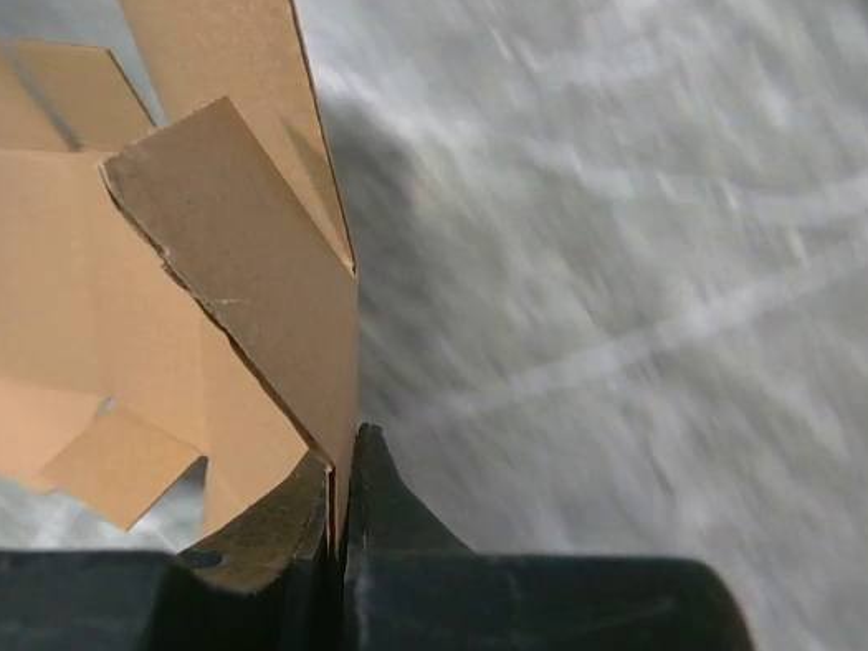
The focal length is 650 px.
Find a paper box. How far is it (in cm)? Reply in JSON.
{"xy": [106, 298], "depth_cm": 24.5}
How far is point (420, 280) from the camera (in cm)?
25.6
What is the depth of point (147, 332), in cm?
23.9
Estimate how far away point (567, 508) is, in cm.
25.5
